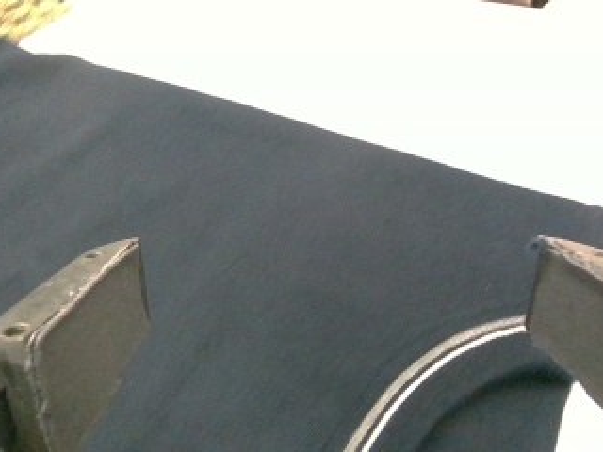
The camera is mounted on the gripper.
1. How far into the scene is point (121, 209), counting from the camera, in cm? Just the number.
25.0
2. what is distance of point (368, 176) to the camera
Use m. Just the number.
0.250
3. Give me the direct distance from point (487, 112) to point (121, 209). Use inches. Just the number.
9.7
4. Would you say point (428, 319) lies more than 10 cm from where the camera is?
yes
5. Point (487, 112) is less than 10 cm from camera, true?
no
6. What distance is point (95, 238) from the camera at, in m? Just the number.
0.239
